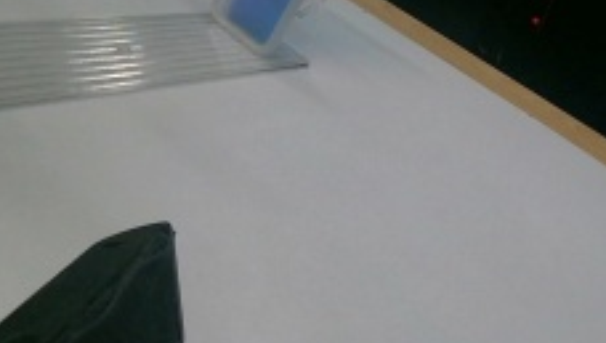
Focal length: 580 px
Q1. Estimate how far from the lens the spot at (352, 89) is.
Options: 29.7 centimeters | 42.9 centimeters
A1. 42.9 centimeters

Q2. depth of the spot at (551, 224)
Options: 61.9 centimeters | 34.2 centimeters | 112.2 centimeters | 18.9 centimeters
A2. 34.2 centimeters

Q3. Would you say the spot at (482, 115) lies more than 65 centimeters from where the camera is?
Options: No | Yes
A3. No

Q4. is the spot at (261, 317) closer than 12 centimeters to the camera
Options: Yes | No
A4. No

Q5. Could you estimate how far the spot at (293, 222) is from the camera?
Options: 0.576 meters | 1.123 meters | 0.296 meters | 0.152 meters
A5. 0.296 meters

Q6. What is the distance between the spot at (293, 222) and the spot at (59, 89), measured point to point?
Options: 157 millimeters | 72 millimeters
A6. 157 millimeters

